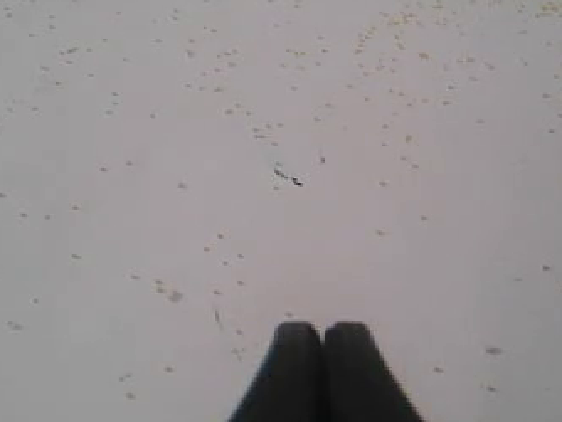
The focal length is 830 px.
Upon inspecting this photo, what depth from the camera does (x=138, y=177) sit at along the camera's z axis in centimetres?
33.7

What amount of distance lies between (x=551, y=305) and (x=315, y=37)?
176mm

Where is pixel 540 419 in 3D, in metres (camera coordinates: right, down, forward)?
(0.079, 0.064, 0.256)

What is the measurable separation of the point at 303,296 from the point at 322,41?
0.149 meters

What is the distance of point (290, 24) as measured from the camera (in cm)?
40.1

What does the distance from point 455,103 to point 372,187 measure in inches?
2.45

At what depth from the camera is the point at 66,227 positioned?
321mm

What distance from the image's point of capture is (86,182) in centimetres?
33.7

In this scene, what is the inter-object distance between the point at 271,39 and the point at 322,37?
0.024m

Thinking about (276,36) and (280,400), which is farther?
(276,36)

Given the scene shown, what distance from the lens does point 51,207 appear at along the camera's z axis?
0.329 metres

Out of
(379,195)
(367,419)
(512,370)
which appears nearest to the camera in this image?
(367,419)

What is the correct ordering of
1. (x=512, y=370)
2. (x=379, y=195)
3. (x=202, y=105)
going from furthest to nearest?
(x=202, y=105) → (x=379, y=195) → (x=512, y=370)

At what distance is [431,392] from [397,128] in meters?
0.124

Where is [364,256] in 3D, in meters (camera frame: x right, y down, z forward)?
(0.030, 0.016, 0.302)

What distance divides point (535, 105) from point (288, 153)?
10.9cm

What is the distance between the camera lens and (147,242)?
31.3 centimetres

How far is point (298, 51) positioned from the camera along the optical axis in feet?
1.268

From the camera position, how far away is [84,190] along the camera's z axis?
1.095 feet

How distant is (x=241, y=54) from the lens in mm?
387

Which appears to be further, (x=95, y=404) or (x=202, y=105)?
(x=202, y=105)

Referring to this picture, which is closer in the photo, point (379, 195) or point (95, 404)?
point (95, 404)

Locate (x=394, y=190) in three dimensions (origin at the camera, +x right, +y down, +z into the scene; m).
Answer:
(0.045, -0.008, 0.323)
